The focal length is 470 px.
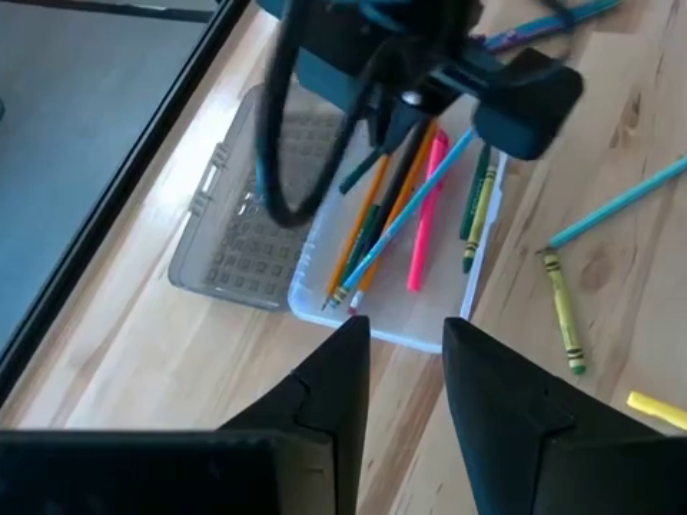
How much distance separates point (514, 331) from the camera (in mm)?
308

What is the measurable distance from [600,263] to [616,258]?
0.035ft

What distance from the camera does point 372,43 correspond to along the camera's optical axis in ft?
0.640

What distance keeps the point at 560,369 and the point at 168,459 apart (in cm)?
30.0

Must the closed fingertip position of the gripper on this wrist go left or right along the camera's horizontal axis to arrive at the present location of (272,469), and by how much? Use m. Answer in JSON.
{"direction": "left", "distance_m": 0.022}

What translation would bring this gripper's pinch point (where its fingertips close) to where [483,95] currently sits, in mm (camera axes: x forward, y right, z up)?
(117, 52, 100)

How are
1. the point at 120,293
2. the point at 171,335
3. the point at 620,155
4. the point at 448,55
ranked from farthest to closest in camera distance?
1. the point at 120,293
2. the point at 171,335
3. the point at 620,155
4. the point at 448,55

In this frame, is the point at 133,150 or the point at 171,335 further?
the point at 133,150

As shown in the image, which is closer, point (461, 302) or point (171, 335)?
point (461, 302)

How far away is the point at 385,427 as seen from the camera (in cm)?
32.0

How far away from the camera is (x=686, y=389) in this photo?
0.840 feet

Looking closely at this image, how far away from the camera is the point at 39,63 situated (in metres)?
2.935

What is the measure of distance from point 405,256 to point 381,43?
19.4 cm

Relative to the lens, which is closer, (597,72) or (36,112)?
(597,72)

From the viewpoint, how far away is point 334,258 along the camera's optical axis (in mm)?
382

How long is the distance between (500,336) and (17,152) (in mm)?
3063

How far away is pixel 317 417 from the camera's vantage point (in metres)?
0.061

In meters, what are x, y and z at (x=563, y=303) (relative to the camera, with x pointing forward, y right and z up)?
(0.296, 0.145, -0.031)

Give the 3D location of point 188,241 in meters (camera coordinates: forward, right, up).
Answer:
(0.460, -0.150, 0.016)

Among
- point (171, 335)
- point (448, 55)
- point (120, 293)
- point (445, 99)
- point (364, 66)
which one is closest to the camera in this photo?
point (364, 66)

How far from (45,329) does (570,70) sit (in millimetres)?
540

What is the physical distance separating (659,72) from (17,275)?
2552mm

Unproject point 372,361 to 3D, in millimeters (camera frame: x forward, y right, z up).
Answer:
(343, 22, -77)

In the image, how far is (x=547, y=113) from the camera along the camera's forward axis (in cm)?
21.4

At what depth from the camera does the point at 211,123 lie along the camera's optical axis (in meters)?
0.524

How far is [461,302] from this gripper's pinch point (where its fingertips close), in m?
0.232

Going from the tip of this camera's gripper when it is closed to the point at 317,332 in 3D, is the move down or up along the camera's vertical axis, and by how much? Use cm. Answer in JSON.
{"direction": "down", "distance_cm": 4.0}
